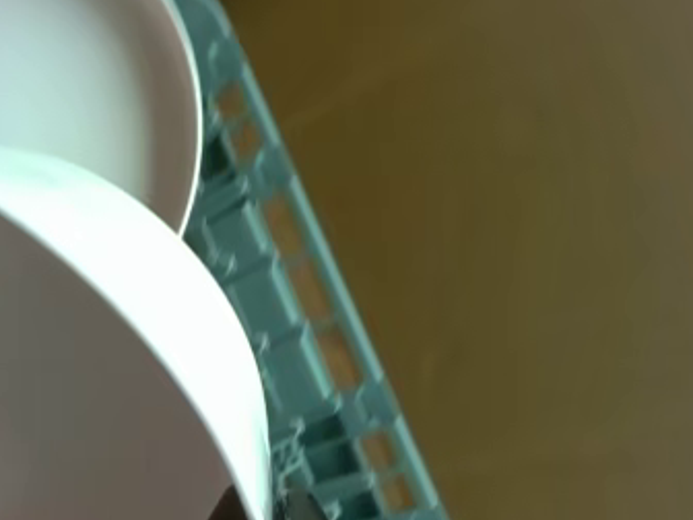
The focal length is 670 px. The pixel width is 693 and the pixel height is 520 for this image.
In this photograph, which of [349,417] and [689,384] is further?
[689,384]

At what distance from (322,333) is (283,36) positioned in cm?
34.1

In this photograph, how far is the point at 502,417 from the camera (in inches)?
23.60

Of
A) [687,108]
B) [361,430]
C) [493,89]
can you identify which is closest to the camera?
[361,430]

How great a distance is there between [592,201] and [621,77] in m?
0.097

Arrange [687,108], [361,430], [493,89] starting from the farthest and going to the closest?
[493,89], [687,108], [361,430]

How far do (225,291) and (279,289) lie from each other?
0.043m

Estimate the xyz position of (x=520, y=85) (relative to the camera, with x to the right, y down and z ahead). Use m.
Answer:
(0.143, -0.145, 0.584)

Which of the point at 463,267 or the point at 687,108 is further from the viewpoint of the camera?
the point at 463,267

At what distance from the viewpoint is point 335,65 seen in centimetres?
65.4

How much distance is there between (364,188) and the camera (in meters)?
0.646

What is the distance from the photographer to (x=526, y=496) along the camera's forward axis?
0.593m

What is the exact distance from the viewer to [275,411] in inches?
19.38

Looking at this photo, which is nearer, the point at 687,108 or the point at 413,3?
the point at 687,108

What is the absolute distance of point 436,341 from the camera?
62.2cm

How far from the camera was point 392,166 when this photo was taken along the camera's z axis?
2.079 feet

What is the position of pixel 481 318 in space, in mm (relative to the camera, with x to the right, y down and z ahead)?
(116, 52, 604)

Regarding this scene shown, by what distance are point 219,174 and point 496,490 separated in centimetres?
36.5

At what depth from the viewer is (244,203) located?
0.496m

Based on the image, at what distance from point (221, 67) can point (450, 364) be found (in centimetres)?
32.5

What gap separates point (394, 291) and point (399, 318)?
0.083 feet

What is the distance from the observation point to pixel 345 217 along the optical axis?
0.656 m

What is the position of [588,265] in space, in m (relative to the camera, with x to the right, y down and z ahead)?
(0.193, 0.005, 0.566)
